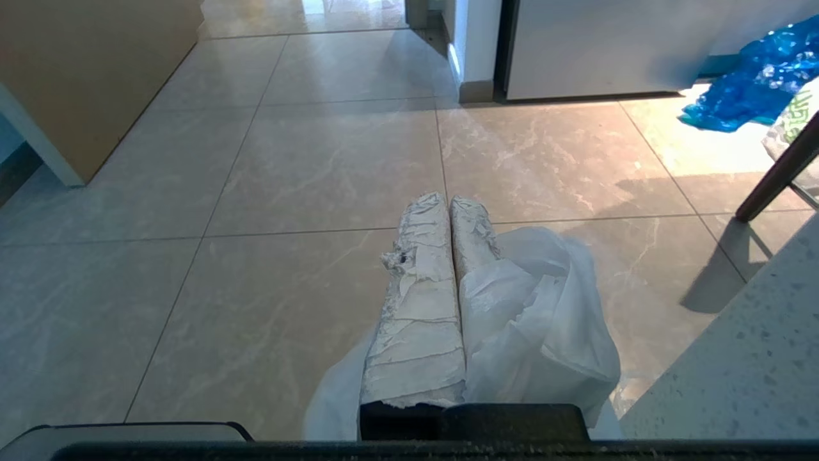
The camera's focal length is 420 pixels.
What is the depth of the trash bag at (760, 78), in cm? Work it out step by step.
True span ≈ 21.7 cm
Opposite edges: (739, 58), (787, 104)
Apparent span = √((787 - 739)² + (104 - 58)²) = 66 px
Depth = focal length · true span / apparent span = 420 · 21.7 / 66 = 138.1 cm
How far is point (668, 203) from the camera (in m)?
1.067
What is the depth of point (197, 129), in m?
1.379
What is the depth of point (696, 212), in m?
1.043
